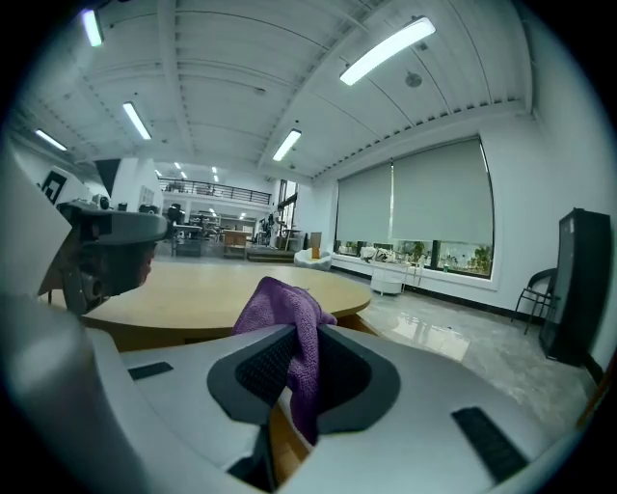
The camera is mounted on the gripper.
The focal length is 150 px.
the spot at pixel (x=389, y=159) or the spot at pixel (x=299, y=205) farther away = the spot at pixel (x=299, y=205)
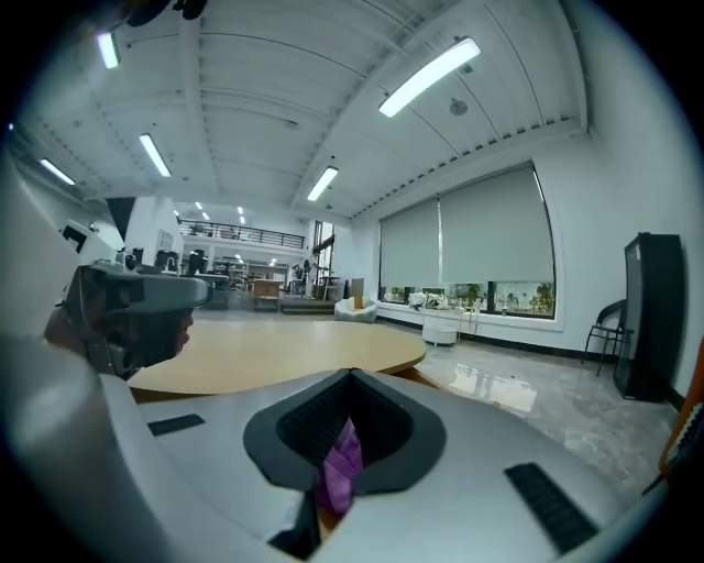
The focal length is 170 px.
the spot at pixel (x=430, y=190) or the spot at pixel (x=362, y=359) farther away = the spot at pixel (x=430, y=190)
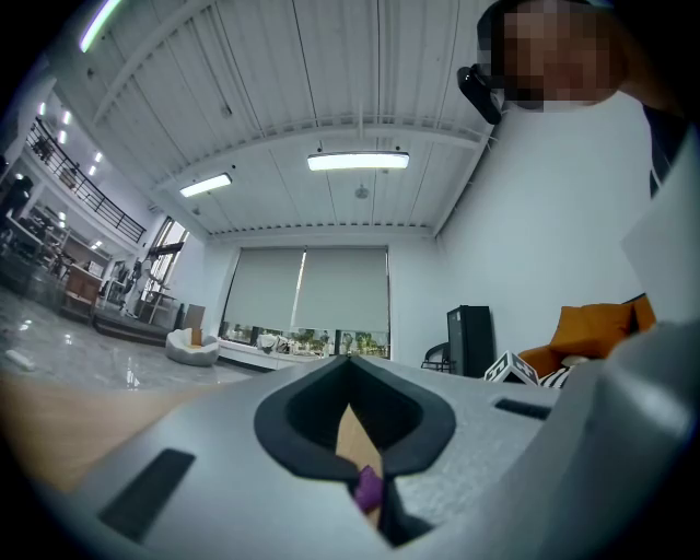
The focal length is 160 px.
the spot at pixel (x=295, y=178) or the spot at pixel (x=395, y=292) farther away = the spot at pixel (x=395, y=292)
